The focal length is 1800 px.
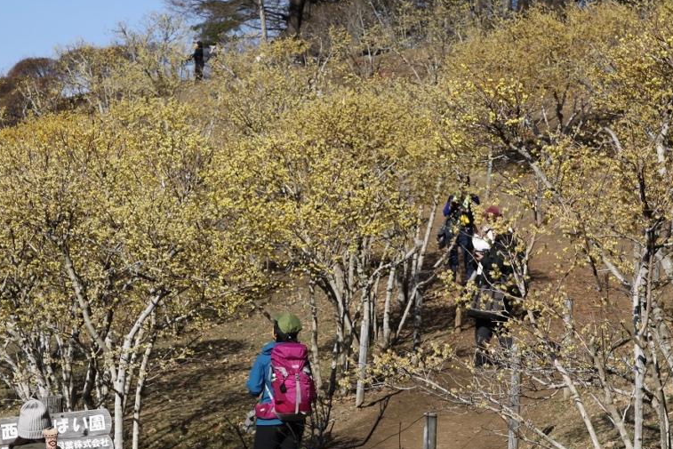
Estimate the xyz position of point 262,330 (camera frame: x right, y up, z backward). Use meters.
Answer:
(-1.75, -2.52, -42.75)

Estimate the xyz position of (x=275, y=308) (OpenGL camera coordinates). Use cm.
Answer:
(-138, -188, -4052)

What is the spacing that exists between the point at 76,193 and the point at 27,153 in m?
6.58

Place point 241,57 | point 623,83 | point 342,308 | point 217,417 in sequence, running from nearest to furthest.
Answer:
point 623,83 → point 342,308 → point 217,417 → point 241,57

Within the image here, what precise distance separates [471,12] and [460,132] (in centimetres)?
4706

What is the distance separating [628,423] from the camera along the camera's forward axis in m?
20.0

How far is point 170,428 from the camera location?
3063cm

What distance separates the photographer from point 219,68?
5854 centimetres

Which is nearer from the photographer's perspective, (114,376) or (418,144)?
(114,376)

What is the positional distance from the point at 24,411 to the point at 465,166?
19.3 m

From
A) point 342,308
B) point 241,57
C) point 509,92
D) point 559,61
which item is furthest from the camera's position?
point 241,57

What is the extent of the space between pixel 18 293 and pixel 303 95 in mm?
20694

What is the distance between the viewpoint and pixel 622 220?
1211 centimetres

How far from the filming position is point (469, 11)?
66611mm

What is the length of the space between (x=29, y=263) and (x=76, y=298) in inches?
70.5

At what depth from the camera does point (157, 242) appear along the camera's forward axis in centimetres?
2240

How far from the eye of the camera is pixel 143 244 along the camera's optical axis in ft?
73.1

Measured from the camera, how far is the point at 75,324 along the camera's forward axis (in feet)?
73.9

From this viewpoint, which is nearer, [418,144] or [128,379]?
[128,379]

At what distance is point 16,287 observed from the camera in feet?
77.6

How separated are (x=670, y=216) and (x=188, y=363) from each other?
29134 millimetres

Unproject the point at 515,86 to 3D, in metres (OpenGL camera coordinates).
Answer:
(1.55, 1.19, -15.55)

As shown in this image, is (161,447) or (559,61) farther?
(559,61)
